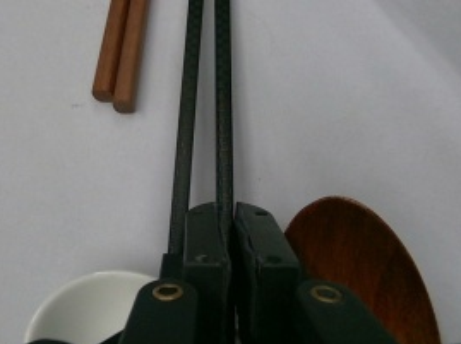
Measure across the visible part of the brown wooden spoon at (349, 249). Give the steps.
Physical size ~ 4.2 cm
Endpoints: (301, 211), (434, 315)
Apparent size = sqrt((434 - 301)**2 + (315 - 211)**2) = 169 px
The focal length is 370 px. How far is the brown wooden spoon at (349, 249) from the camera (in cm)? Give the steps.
Distance from the camera = focal length * physical size / apparent size = 370 * 4.2 / 169 = 9.2 cm
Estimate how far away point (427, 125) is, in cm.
12.4
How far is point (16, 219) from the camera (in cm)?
12.4
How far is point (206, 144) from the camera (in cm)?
12.7
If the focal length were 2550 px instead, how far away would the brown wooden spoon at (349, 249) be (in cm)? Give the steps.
Distance from the camera = focal length * physical size / apparent size = 2550 * 4.2 / 169 = 63.4 cm
